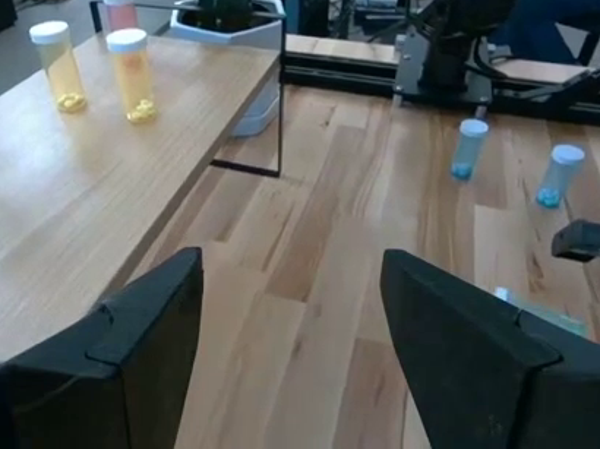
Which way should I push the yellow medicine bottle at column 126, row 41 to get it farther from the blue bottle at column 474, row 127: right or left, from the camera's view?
Left.
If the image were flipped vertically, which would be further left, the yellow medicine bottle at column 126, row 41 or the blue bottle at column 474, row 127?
The yellow medicine bottle.
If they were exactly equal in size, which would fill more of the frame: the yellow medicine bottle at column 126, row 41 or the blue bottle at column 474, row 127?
The yellow medicine bottle.
